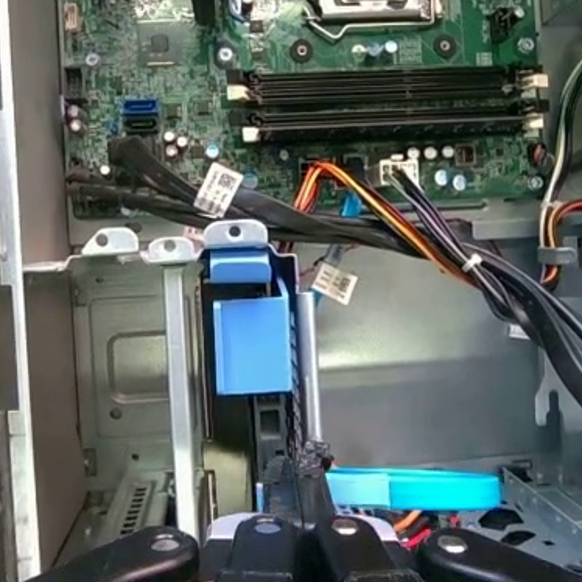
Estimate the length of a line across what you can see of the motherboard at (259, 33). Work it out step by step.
Real size ~ 24.4 cm
Edge pixels: (63, 33), (536, 33)
Size in pixels = 536 - 63 = 473 px
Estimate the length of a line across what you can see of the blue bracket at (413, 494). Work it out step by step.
Real size ~ 1.1 cm
Edge pixels: (413, 508), (414, 471)
Size in pixels = sqrt((414 - 413)**2 + (508 - 471)**2) = 37 px
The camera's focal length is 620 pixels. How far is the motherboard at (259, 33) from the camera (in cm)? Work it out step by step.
Depth = focal length * real size / size in pixels = 620 * 24.4 / 473 = 32.0 cm
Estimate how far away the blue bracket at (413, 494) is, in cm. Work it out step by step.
Depth = focal length * real size / size in pixels = 620 * 1.1 / 37 = 18.4 cm
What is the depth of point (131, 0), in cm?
30.7
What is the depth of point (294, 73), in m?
0.31
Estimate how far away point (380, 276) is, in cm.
33.2
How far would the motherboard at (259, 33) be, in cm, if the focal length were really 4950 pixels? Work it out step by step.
Depth = focal length * real size / size in pixels = 4950 * 24.4 / 473 = 255.3 cm
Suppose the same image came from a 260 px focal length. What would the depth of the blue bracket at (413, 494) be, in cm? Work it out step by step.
Depth = focal length * real size / size in pixels = 260 * 1.1 / 37 = 7.7 cm
